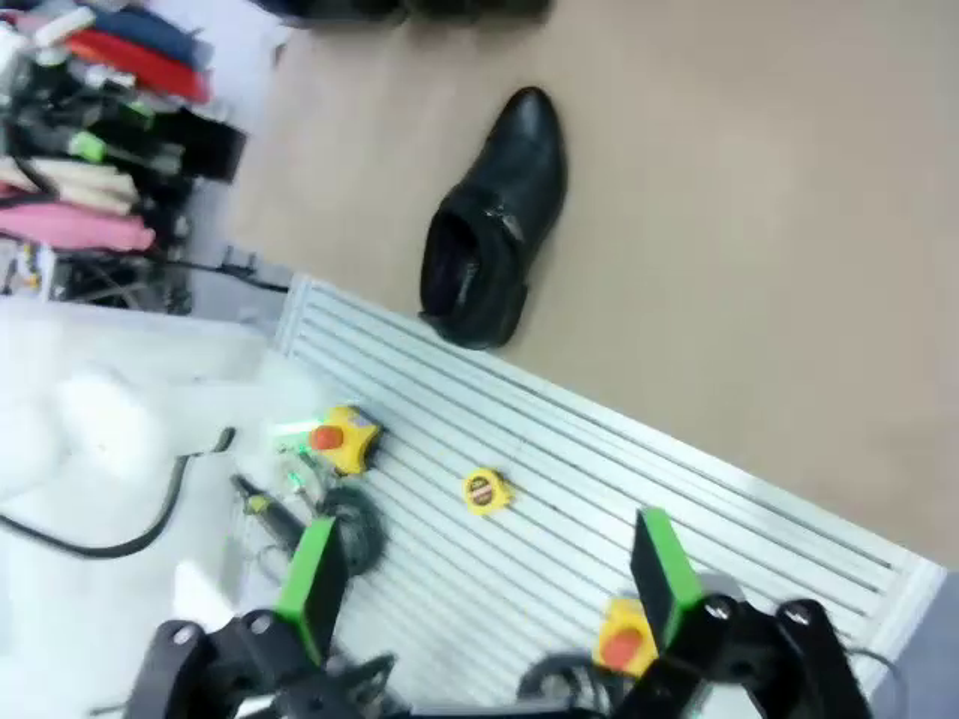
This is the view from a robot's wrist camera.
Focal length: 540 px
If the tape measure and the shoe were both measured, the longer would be the shoe.
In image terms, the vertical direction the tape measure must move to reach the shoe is up.
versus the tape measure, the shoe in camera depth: closer
